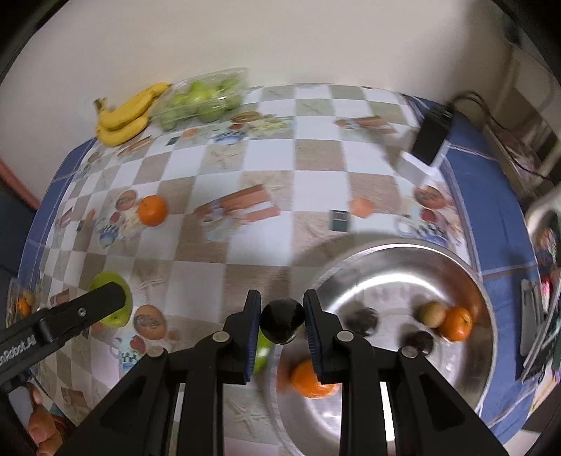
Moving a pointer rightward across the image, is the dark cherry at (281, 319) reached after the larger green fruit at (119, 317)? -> yes
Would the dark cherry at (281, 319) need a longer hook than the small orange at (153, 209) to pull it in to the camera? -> no
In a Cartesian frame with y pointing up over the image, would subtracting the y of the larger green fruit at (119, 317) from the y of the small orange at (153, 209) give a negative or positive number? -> positive
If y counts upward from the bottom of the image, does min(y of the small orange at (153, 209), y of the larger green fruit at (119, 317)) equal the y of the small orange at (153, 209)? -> no
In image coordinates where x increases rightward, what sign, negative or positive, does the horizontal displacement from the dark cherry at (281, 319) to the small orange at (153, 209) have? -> negative
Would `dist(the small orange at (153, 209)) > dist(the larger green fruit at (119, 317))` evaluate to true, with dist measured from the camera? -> yes
